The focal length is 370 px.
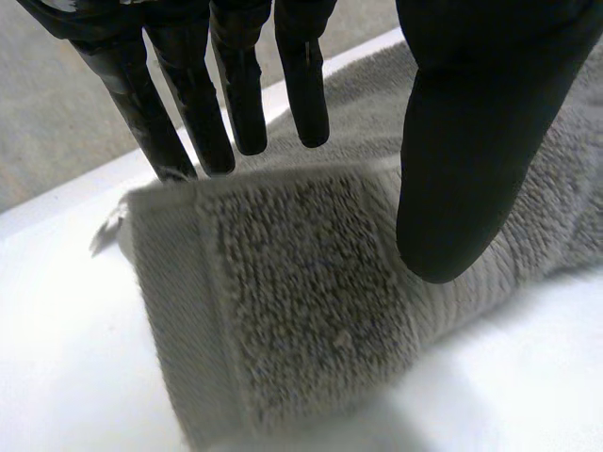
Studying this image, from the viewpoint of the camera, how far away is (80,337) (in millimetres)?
235

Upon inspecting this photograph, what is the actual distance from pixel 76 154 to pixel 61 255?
288mm

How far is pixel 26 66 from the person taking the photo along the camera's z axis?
1.617 ft

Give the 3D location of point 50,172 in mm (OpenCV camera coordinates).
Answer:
(-379, -85, 551)

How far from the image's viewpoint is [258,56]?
61.4 cm

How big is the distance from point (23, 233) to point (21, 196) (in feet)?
0.54

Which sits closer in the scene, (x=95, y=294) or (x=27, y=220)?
(x=95, y=294)

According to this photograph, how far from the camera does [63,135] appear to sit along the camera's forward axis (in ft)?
1.77

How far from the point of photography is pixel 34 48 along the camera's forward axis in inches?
19.26

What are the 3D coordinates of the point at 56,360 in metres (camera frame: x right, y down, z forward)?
(-0.151, 0.080, 0.224)

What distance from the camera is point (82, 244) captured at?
1.121ft

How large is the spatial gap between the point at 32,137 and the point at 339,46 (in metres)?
0.52

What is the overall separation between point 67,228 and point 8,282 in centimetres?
8.2

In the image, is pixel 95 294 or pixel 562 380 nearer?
pixel 562 380

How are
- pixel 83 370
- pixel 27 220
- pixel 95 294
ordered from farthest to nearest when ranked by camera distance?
1. pixel 27 220
2. pixel 95 294
3. pixel 83 370

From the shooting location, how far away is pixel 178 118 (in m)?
0.59

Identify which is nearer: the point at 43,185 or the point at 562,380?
the point at 562,380

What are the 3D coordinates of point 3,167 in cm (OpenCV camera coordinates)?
(-42.8, -8.9, 52.4)

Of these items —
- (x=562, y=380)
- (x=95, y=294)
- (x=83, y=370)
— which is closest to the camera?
(x=562, y=380)

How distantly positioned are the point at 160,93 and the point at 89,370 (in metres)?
0.47

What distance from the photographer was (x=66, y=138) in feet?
1.78

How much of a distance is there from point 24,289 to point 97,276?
0.07 metres

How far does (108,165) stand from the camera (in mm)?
563
